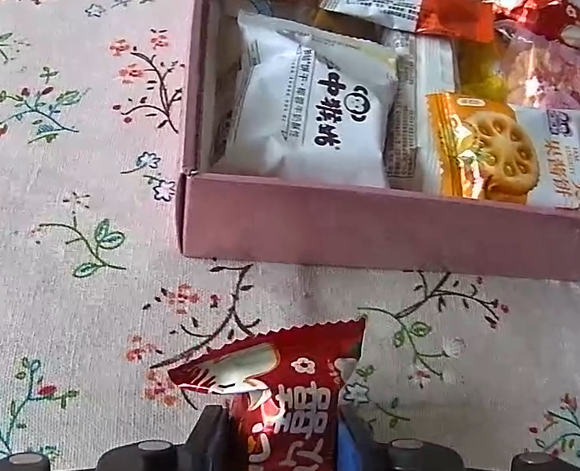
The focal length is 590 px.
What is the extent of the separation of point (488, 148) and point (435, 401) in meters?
0.087

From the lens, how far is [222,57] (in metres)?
0.203

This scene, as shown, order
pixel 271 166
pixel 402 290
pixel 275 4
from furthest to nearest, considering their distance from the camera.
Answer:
pixel 275 4 > pixel 402 290 > pixel 271 166

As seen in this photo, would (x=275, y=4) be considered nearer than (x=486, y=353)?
No

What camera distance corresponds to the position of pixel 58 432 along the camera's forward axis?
156mm

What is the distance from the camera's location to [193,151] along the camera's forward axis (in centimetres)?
16.6

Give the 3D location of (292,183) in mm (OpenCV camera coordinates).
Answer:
(1, -14, 162)

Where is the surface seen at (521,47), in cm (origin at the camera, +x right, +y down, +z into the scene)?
(9.5, -7.9, 22.1)

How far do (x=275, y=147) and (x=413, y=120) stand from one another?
5.6cm

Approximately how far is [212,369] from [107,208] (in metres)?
0.085

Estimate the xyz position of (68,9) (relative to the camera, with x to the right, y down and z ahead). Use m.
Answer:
(-0.104, -0.109, 0.251)

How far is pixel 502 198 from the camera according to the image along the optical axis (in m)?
0.189

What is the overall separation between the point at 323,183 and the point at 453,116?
0.213 feet

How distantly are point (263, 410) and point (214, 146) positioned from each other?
8.4 cm

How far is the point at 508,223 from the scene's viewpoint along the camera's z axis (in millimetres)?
181

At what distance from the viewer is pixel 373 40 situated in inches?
9.37

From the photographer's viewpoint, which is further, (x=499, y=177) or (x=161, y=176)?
(x=161, y=176)

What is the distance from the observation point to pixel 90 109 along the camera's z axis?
22.1 centimetres

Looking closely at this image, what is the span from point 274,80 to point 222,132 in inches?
1.10

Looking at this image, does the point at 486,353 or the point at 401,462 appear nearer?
the point at 401,462

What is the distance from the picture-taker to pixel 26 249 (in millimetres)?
185

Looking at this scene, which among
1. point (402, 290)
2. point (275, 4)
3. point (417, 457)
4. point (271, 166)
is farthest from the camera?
point (275, 4)

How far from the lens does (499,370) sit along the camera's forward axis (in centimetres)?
19.5
